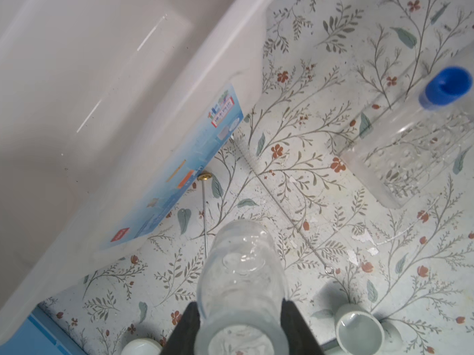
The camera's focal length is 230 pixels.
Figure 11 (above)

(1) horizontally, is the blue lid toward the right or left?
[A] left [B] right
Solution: [B]
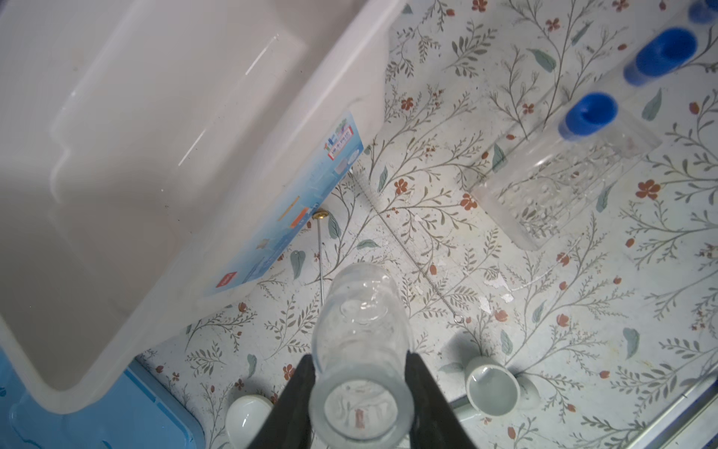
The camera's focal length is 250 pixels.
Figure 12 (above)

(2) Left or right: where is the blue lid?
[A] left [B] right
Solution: [B]
